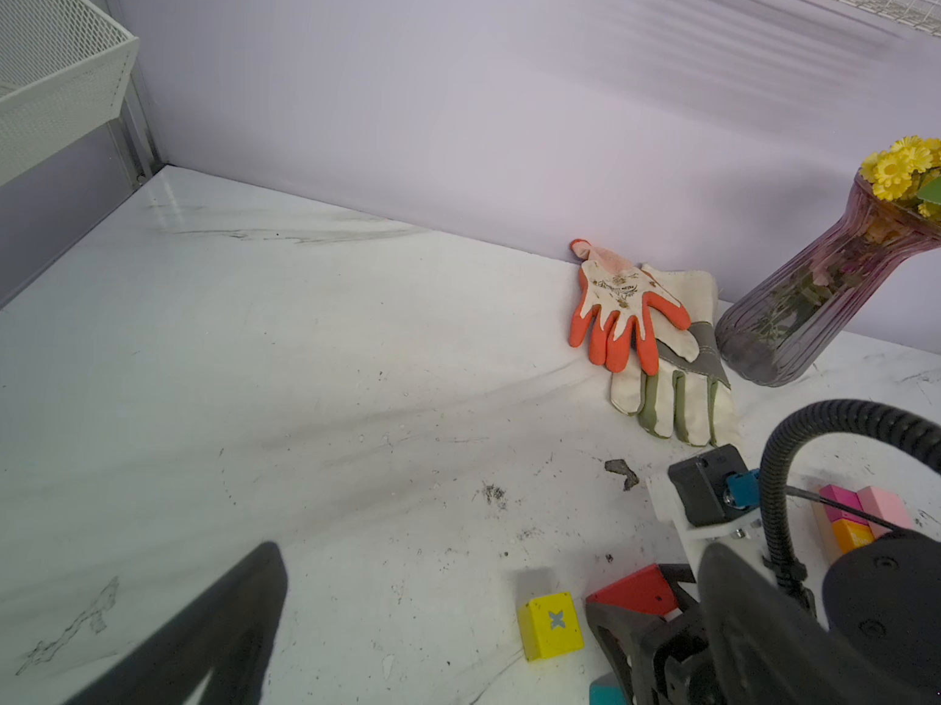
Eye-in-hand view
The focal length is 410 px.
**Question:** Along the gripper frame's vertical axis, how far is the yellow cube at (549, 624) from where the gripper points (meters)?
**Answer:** down by 0.176 m

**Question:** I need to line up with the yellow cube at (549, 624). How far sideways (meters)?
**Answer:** right by 0.035 m

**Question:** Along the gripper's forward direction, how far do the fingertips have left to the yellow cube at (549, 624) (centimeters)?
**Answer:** 9.0 cm

